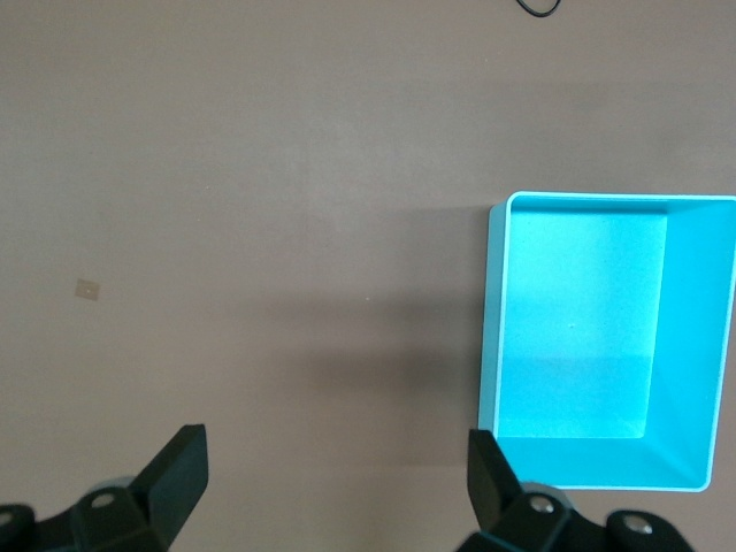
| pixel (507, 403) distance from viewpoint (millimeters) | 576 |
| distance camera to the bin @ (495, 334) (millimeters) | 489 |
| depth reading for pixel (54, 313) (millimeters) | 563 |
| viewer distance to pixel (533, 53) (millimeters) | 526 |
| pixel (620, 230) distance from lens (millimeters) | 548 |
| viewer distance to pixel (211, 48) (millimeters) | 525 |
